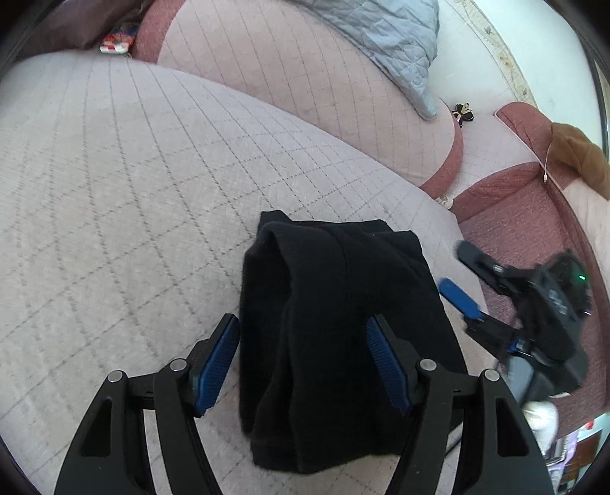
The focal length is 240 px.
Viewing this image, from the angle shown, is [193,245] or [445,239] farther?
[445,239]

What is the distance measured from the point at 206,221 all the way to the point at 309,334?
10.9 cm

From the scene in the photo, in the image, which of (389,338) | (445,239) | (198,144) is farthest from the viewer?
(445,239)

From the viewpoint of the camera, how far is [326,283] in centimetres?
11.3

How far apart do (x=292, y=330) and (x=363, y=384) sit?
48 mm

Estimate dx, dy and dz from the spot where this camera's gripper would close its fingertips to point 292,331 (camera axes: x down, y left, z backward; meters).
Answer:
(-0.003, 0.004, 0.034)

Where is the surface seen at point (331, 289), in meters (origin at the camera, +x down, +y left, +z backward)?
(0.016, -0.013, -0.113)

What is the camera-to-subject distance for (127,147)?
0.141m

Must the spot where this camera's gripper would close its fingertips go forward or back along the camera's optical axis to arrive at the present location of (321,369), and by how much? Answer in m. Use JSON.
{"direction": "back", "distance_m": 0.035}

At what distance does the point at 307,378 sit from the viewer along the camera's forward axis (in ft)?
0.298

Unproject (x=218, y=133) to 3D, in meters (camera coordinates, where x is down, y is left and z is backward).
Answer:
(-0.128, 0.089, -0.208)

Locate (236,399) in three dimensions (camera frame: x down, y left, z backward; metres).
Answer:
(0.082, 0.038, -0.112)

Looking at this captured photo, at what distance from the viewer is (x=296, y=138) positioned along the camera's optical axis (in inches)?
11.23

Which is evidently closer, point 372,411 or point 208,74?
point 372,411

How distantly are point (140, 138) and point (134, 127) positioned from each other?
0.021 meters

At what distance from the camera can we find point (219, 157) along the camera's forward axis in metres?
0.193

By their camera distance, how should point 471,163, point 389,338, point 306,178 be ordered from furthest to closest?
point 471,163, point 306,178, point 389,338

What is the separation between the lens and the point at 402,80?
302 mm

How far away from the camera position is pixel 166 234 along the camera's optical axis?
5.31 inches

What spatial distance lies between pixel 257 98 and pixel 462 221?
0.662 meters

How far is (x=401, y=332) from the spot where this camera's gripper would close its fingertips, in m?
0.064

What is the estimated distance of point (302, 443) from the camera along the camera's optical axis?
3.04 inches

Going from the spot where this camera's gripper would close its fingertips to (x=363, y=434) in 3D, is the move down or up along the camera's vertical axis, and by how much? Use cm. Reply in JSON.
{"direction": "down", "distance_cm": 5.7}

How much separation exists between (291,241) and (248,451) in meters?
0.124

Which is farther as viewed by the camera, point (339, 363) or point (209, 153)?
point (209, 153)

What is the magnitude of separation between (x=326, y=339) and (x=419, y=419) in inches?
2.35

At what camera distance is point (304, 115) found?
1.180 ft
